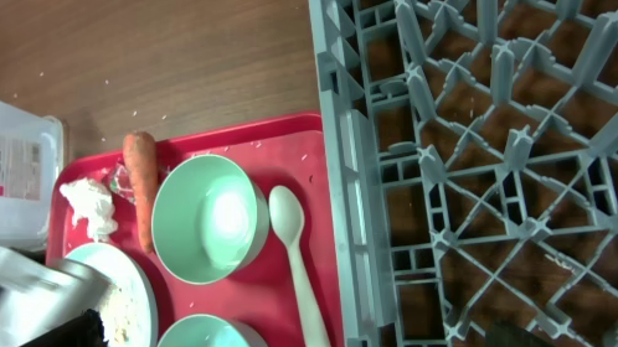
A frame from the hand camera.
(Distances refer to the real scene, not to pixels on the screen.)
The point at [458, 186] and the point at [138, 22]: distance? Tell me briefly.
Approximately 45.0 cm.
What's the z-distance of the point at [571, 340] from the camera? Tell me briefly.
Roughly 26.9 cm from the viewpoint.
how far between the point at [292, 161] and the point at [571, 340]
Tell me briefly.
Best guess: 25.5 cm.
In this image, is the point at [389, 210] over 20 cm away from the camera? Return a boolean.
True
From the camera, how far is the point at [292, 161]? Tell me briefly.
Close to 38.6 cm.
